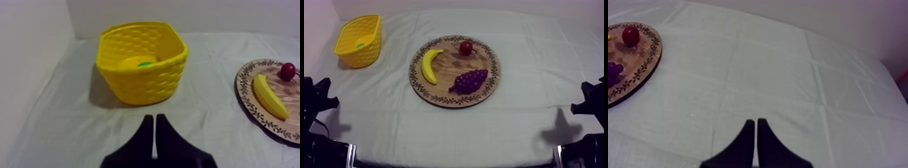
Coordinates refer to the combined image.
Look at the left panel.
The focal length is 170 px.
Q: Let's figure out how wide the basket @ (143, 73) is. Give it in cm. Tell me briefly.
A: It measures about 17.7 centimeters.
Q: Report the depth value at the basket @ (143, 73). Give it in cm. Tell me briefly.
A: Looks like 31.2 centimeters.
